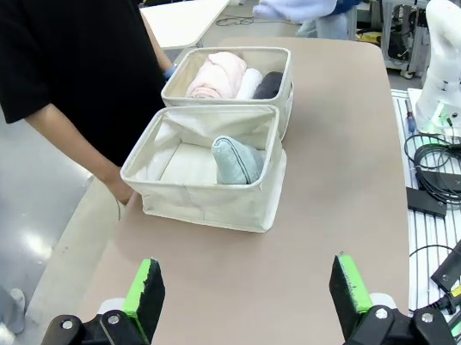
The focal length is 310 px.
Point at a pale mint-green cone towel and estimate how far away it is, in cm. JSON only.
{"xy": [238, 160], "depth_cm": 50.8}
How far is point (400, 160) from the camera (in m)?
0.644
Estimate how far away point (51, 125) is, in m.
0.596
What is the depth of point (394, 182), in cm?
61.1
